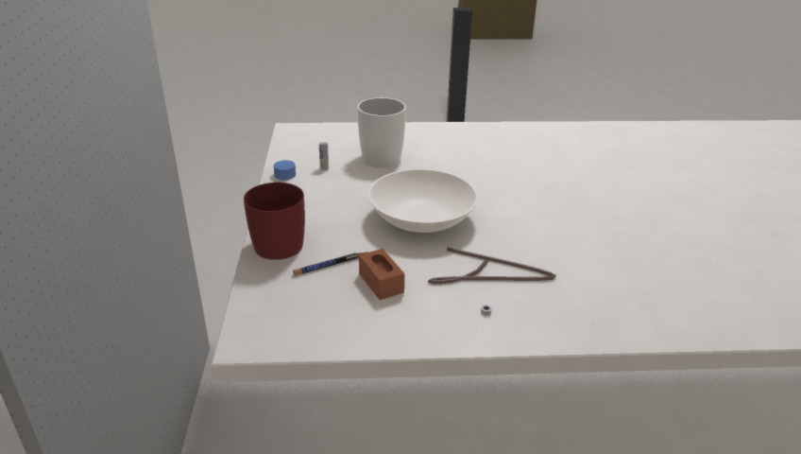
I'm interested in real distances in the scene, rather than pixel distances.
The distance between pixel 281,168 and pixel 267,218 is 10.3 inches.
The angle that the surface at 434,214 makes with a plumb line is 90 deg.
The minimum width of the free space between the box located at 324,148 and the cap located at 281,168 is 1.8 inches.
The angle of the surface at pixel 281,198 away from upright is 2 deg.
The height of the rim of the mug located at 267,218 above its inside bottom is 3.1 inches.
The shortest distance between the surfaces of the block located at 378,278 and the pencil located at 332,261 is 1.3 inches.
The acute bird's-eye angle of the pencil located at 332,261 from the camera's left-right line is 28 deg.
